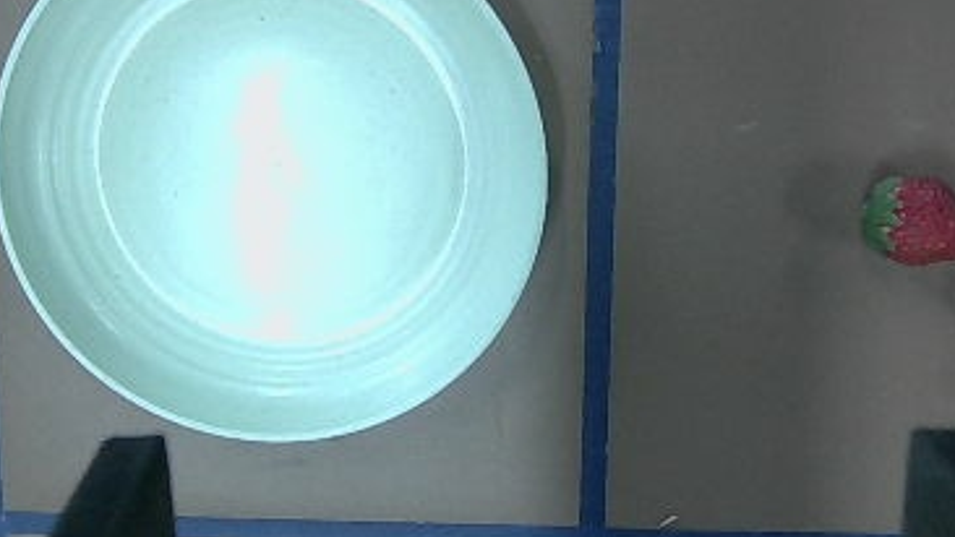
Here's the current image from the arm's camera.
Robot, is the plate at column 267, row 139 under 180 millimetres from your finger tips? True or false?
False
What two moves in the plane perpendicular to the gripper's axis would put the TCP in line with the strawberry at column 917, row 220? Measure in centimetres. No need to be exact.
Right 14 centimetres / down 3 centimetres
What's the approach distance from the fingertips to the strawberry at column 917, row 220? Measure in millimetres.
About 256 millimetres
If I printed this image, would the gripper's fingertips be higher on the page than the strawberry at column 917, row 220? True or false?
False
